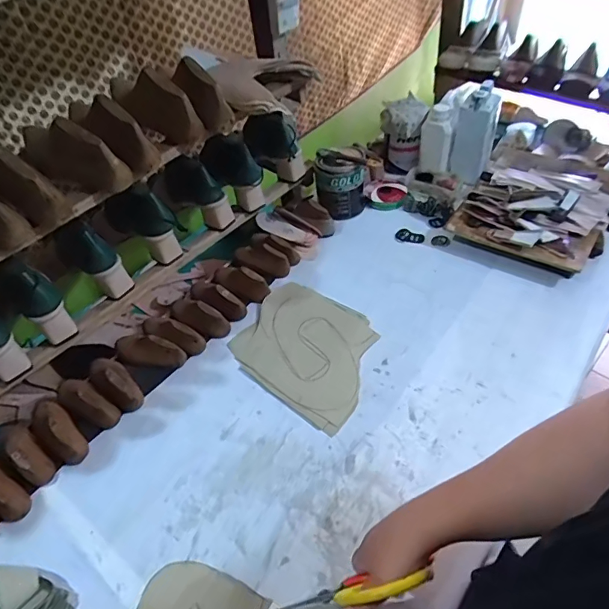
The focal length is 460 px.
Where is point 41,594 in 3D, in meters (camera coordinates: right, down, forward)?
(-0.316, 0.349, 0.554)

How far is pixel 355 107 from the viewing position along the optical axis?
118.0 centimetres

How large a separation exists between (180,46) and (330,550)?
1.058m

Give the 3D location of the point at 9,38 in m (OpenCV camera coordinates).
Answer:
(-0.512, -0.462, 0.802)

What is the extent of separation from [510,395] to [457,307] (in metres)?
0.190

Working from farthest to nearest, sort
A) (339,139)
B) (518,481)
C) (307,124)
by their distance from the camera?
(307,124) > (339,139) > (518,481)

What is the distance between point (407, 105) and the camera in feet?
3.493

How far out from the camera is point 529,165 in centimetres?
101.8

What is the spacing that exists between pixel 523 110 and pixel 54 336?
160.4 centimetres

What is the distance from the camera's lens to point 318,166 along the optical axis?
99.9cm

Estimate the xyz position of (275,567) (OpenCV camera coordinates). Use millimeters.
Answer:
(-36, 334, 585)

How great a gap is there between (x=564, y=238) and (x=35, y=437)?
98.2 centimetres

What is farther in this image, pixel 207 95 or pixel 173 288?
pixel 173 288

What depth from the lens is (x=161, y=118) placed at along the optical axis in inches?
29.13

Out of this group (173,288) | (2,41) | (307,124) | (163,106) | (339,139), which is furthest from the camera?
(307,124)

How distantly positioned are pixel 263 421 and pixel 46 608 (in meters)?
0.353

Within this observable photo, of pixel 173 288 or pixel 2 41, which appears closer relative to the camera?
pixel 2 41

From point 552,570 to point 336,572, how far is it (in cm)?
38.4

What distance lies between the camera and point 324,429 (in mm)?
712

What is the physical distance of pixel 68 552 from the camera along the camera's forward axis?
0.621 m

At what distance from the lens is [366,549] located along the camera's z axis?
52.0cm

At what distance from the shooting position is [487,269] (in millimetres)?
870
